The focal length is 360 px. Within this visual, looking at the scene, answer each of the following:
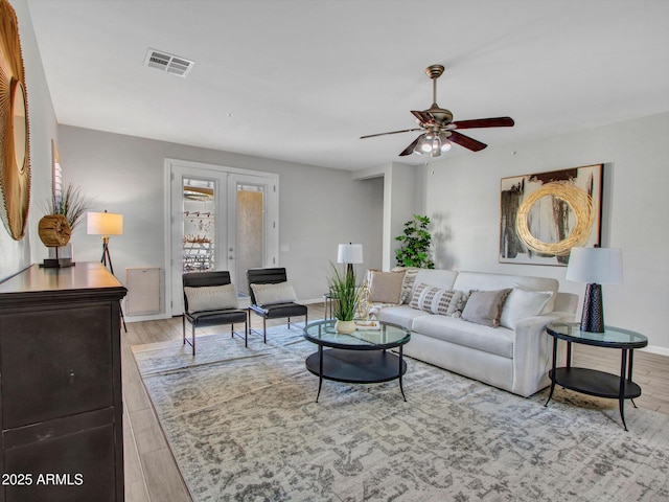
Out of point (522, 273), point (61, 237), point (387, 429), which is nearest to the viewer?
point (61, 237)

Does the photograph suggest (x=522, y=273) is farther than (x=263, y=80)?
Yes

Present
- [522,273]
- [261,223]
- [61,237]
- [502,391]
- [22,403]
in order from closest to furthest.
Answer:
[22,403] → [61,237] → [502,391] → [522,273] → [261,223]

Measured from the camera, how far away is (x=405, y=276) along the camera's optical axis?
4.58 m

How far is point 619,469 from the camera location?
2.01 meters

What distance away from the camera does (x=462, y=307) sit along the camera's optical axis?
3768 mm

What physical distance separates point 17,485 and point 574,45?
3.89 m

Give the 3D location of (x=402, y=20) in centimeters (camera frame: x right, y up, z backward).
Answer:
(46, 154, -238)

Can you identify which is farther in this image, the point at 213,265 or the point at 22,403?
the point at 213,265

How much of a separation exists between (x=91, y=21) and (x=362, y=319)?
3.16m

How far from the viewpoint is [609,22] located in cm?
238

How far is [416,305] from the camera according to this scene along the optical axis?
413 centimetres

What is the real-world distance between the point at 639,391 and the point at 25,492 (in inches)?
135

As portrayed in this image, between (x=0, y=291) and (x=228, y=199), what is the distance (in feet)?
16.8

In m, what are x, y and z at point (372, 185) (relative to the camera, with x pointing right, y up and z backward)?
(0.86, 1.47, -8.03)

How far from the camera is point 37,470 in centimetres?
109

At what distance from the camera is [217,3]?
2234 mm

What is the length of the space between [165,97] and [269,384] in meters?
3.08

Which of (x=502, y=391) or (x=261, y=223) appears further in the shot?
(x=261, y=223)

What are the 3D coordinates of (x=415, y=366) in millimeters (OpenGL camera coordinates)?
(814, -1160, -3574)

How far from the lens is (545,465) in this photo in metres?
2.03

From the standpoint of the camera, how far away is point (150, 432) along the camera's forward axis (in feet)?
7.81

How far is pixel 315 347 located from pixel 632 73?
4012 millimetres
